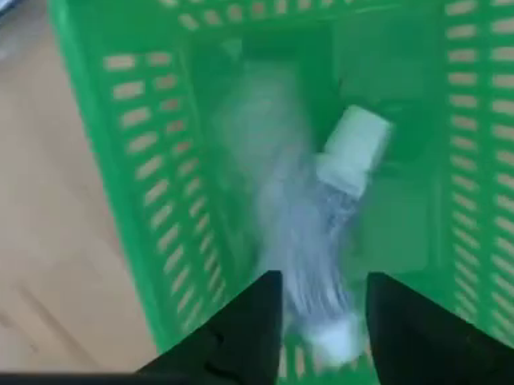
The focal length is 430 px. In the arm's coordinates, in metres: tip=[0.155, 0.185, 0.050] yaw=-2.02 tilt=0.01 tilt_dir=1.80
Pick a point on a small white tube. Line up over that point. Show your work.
Small white tube: pixel (327, 205)
Where the gripper would land: (326, 237)
Offset right in the picture ~ 0.001 m
Offset up in the picture ~ 0.008 m
Picture right, in the arm's axes = (cos(yaw), sin(yaw)) = (cos(-2.02), sin(-2.02)) = (-0.434, -0.901)
Picture up, in the arm's axes = (-sin(yaw), cos(yaw)) = (0.901, -0.434)
Move = offset right * picture right + offset up * picture up = 0.001 * (-0.434, -0.901) + 0.008 * (0.901, -0.434) = (0.007, -0.004) m
Target = tip + move = (0.155, 0.185) + (0.007, -0.004) = (0.162, 0.181) m
Length of the move = sqrt(0.007**2 + (-0.004)**2) = 0.008 m
Lined up already (within 0.02 m)? 0.008 < 0.02, so yes
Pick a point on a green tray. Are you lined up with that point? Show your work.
Green tray: pixel (122, 145)
Where the gripper would land: (326, 237)
Offset right in the picture ~ -0.052 m
Offset up in the picture ~ 0.035 m
Picture right, in the arm's axes = (cos(yaw), sin(yaw)) = (cos(-2.02), sin(-2.02)) = (-0.434, -0.901)
Picture up, in the arm's axes = (-sin(yaw), cos(yaw)) = (0.901, -0.434)
Move = offset right * picture right + offset up * picture up = -0.052 * (-0.434, -0.901) + 0.035 * (0.901, -0.434) = (0.054, 0.032) m
Target = tip + move = (0.155, 0.185) + (0.054, 0.032) = (0.209, 0.217) m
Length of the move = sqrt(0.054**2 + 0.032**2) = 0.063 m
Lined up (within 0.02 m)? 0.063 >= 0.02, so no
